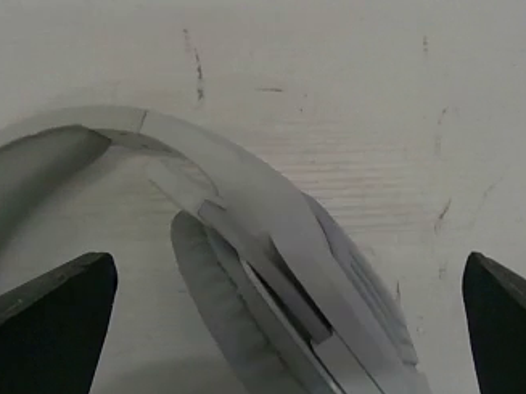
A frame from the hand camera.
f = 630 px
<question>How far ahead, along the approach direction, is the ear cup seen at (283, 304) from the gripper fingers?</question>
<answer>0.6 in or so.</answer>
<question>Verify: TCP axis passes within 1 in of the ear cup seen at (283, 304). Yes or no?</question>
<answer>No</answer>
